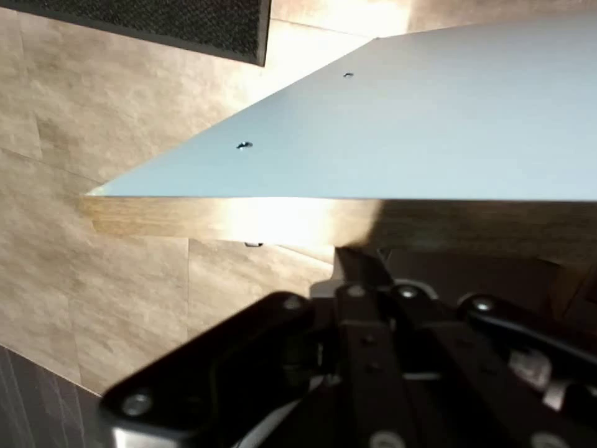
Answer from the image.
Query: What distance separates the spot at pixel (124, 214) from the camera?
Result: 18.7 centimetres
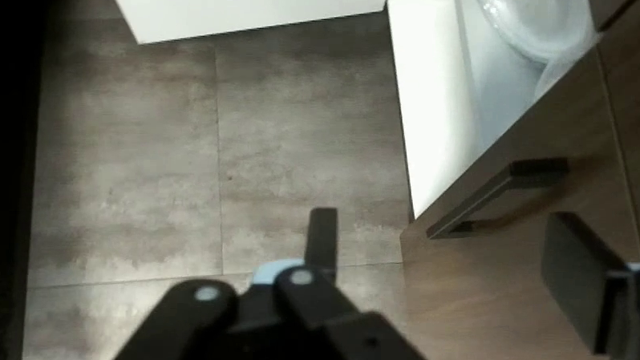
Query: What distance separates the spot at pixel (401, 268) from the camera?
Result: 93.7 centimetres
